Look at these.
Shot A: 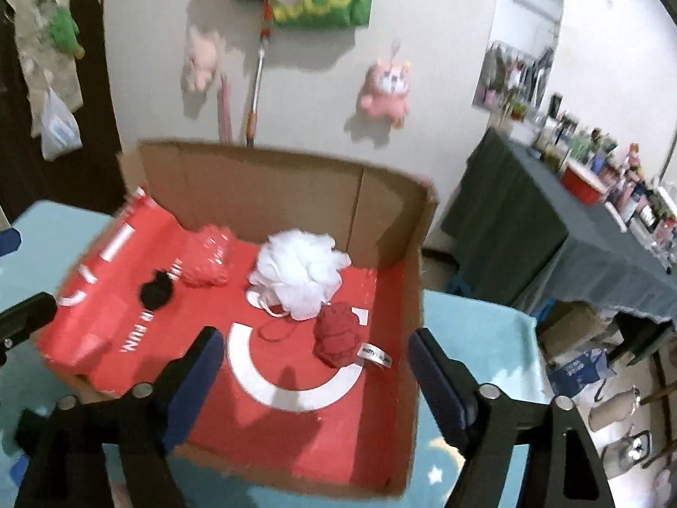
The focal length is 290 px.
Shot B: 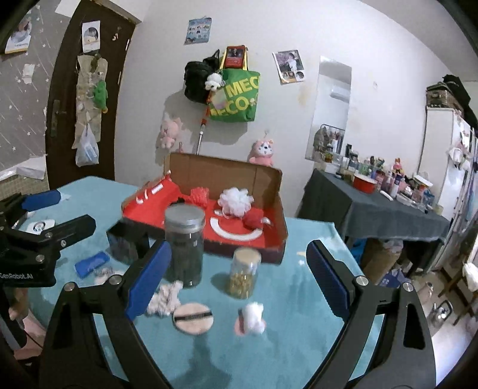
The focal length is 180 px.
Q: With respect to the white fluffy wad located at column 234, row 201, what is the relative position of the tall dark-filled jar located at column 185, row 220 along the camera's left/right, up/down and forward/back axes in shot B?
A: Left 5.9 cm; down 0.8 cm; back 27.5 cm.
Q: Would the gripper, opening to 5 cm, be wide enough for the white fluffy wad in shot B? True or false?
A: False.
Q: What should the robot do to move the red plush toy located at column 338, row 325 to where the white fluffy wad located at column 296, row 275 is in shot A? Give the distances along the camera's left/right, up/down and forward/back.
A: Left 4.0 cm; up 4.7 cm; forward 1.2 cm.
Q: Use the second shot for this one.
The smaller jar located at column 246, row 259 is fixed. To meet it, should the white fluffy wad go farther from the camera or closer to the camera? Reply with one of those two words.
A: Closer.
